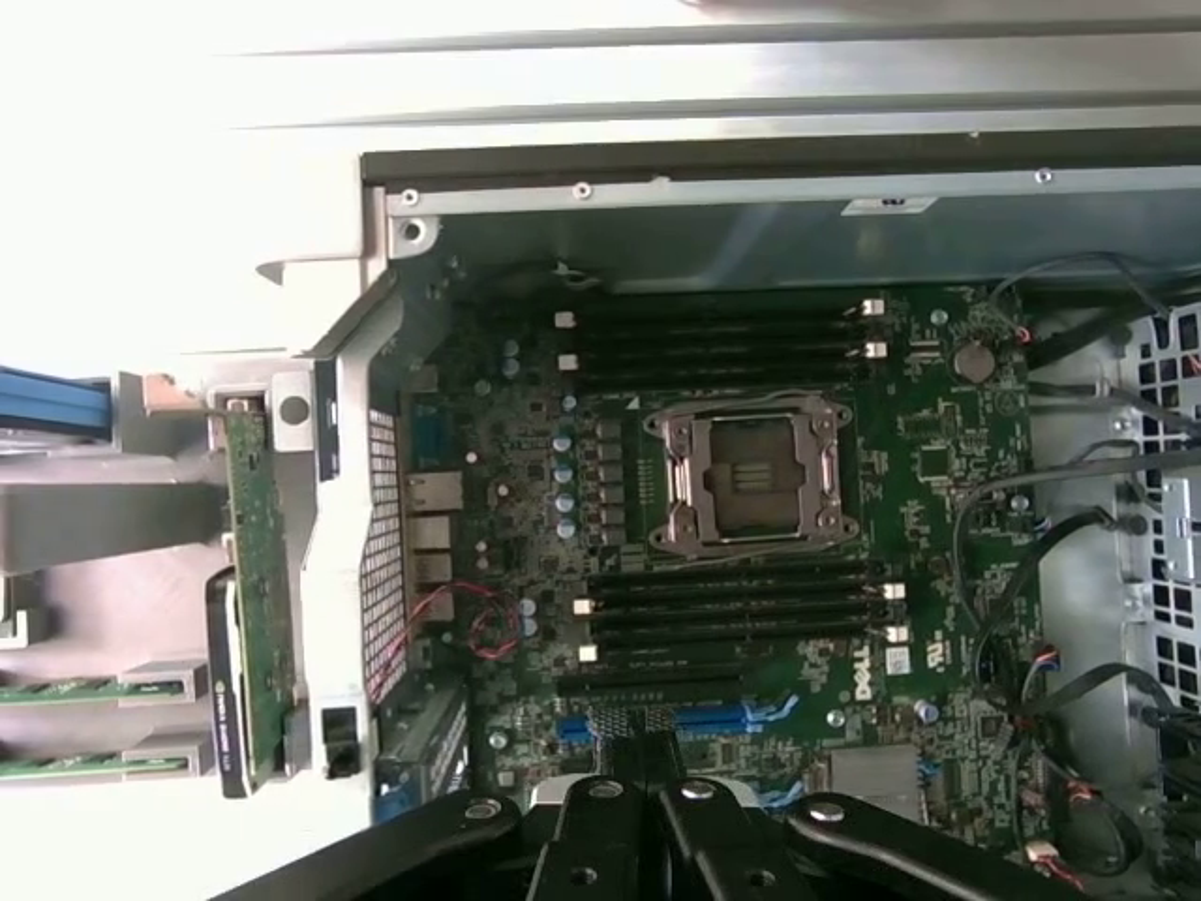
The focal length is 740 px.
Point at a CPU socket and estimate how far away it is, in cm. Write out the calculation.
Location: (753, 464)
Endpoints: (669, 479), (838, 470)
Size in pixels = √((838 − 669)² + (479 − 470)²) = 169 px
Actual size ≈ 8.2 cm
Depth = focal length × actual size ÷ size in pixels = 740 × 8.2 ÷ 169 = 35.9 cm
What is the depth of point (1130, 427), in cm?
37.6
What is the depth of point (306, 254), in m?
0.210
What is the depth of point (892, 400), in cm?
36.4
